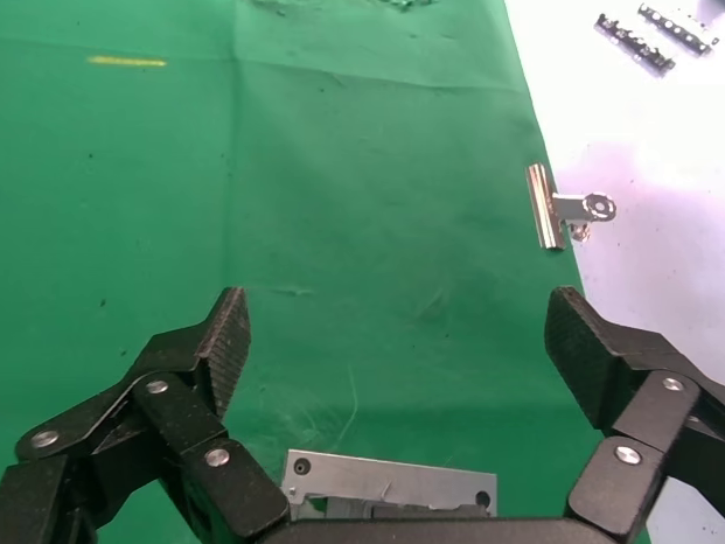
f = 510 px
the spot at pixel (710, 46) compared to the spot at pixel (355, 374), nearer:
the spot at pixel (355, 374)
nearest to cam (the spot at pixel (583, 455)|the spot at pixel (704, 482)):
the spot at pixel (704, 482)
camera range to the spot at pixel (316, 389):
11 inches
the spot at pixel (157, 42) camera distance:
15 inches
the spot at pixel (535, 18) distance to camera:
27 inches
